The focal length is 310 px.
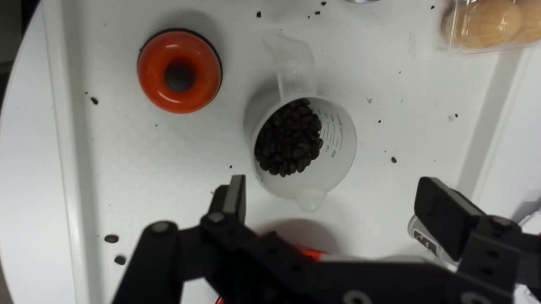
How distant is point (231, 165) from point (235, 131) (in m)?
0.036

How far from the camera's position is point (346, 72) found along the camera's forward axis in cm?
31.2

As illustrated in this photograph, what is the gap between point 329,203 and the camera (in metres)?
0.360

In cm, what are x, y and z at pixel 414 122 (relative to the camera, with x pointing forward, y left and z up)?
(35.1, -16.2, 3.3)

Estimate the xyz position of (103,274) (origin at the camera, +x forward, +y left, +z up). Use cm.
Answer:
(31.5, 16.9, -12.4)

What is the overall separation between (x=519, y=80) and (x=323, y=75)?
0.721ft

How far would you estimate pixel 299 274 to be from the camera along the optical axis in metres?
0.083

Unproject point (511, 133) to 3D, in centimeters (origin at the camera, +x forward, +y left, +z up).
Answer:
(40.2, -31.0, 2.4)

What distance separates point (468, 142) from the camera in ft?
1.233

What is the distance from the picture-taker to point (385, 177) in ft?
1.207

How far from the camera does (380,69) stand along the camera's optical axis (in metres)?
0.321

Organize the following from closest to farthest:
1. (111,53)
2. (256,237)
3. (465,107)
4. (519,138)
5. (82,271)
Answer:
(256,237)
(111,53)
(82,271)
(465,107)
(519,138)

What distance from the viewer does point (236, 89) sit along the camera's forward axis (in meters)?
0.289

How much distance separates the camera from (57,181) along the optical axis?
0.904 ft

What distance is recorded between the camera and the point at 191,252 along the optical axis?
110 mm

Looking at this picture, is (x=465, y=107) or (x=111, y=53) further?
(x=465, y=107)

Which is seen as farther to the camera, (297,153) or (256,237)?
(297,153)

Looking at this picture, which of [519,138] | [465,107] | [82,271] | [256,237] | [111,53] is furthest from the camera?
[519,138]

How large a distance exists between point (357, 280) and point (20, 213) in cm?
31.2

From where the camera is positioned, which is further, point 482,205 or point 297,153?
point 482,205

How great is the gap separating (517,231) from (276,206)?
245 millimetres

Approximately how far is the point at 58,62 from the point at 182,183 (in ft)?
0.466

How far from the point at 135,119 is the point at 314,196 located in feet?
0.553
